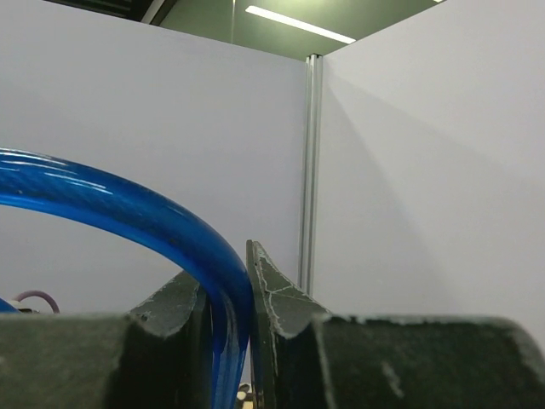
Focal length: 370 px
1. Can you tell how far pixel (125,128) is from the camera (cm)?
Depth: 74.1 centimeters.
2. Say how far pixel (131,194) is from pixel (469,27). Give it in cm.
roughly 73.0 centimeters
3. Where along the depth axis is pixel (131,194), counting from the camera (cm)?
Maybe 7.6 centimeters.
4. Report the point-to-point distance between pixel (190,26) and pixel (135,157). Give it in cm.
218.2 centimeters or so.
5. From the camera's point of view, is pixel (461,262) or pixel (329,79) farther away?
I think pixel (329,79).
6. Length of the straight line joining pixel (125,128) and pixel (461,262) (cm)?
68.3 centimeters or so.
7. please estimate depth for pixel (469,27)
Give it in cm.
64.3 centimeters from the camera.
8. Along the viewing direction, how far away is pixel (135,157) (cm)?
Roughly 75.5 centimeters from the viewpoint.
